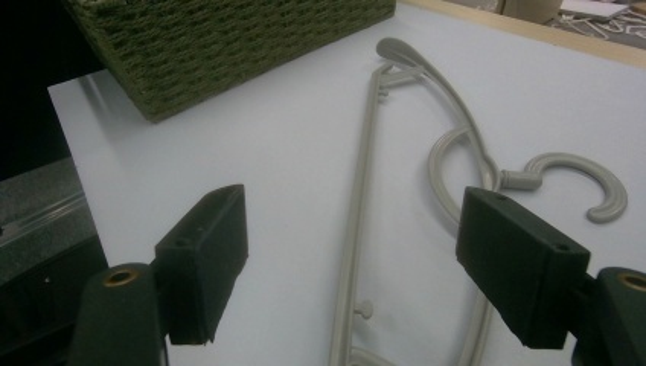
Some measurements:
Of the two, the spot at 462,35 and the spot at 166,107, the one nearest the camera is the spot at 166,107.
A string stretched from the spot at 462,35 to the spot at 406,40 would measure 7 centimeters.
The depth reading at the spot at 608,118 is 29 centimeters.
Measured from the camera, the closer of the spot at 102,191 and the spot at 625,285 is the spot at 625,285.
